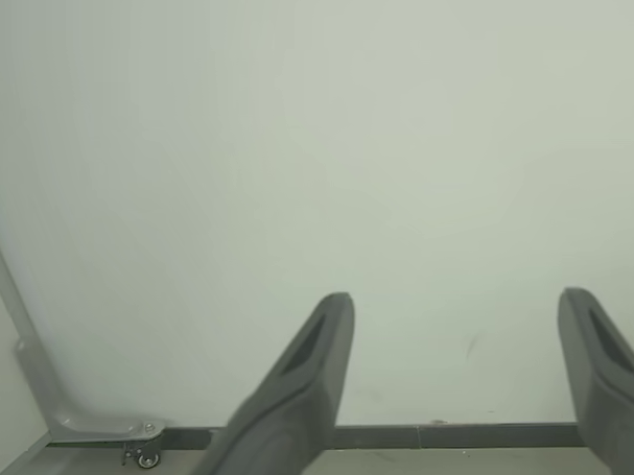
distance between the point at (401, 26) and the point at (68, 302) (centimeters):
69.6
camera distance the point at (70, 139) minus the point at (539, 7) (centimeters):
26.6
the point at (535, 64) distance from lens (centimeters):
61.5
true distance the point at (235, 218) to the point at (231, 381) (centimeters):
28.9
camera depth of the point at (235, 218) (centimeters):
81.3
sensor-to-point at (231, 381) distance (centimeters):
91.0
Distance (the point at (70, 139), the point at (539, 7)) (centimeters):
66.3
